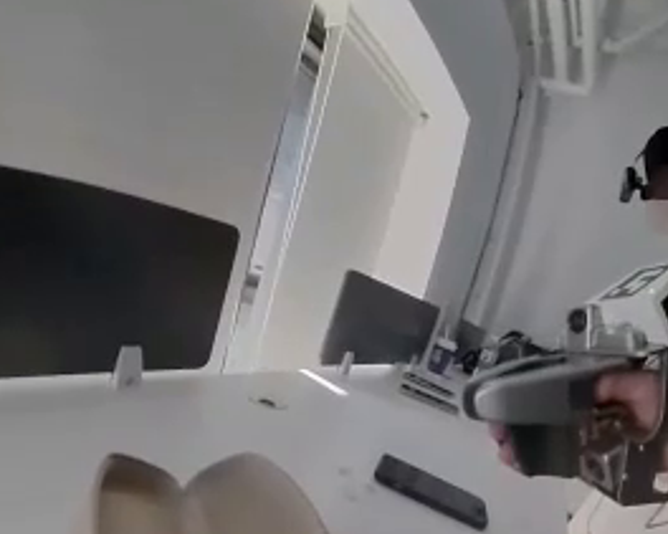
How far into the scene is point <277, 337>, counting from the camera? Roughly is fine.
1151 mm.

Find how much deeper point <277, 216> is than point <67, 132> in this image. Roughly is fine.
About 594 mm further away.

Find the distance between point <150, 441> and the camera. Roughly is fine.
Point <150, 441> sits about 339 mm away.

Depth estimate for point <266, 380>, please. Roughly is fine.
It's 693 mm away.

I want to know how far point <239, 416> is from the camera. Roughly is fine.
Close to 488 mm.

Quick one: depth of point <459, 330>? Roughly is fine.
Roughly 2106 mm.

